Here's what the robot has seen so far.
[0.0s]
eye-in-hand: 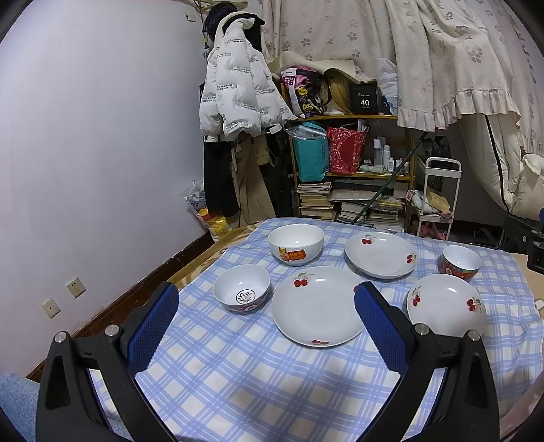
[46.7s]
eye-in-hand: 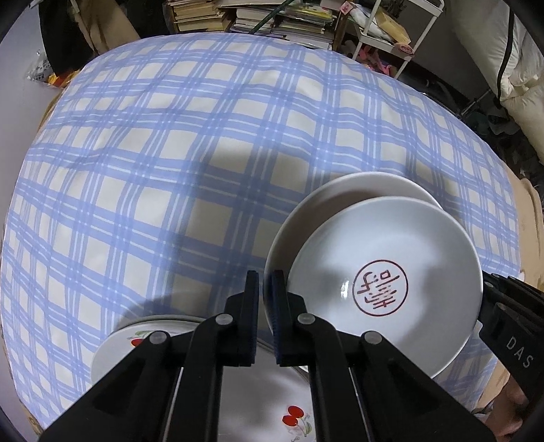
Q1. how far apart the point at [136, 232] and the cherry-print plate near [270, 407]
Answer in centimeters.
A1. It's about 18 cm.

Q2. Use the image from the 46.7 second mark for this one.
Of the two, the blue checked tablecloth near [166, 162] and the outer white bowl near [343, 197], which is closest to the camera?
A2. It's the outer white bowl.

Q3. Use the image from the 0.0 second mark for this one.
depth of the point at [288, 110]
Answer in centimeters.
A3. Estimated at 103 cm.

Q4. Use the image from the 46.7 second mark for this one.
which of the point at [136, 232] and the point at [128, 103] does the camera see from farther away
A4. the point at [128, 103]

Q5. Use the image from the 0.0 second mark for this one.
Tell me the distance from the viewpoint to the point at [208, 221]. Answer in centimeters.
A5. 128 cm.

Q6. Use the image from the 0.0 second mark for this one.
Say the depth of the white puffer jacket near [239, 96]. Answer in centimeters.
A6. The white puffer jacket near [239, 96] sits about 82 cm away.

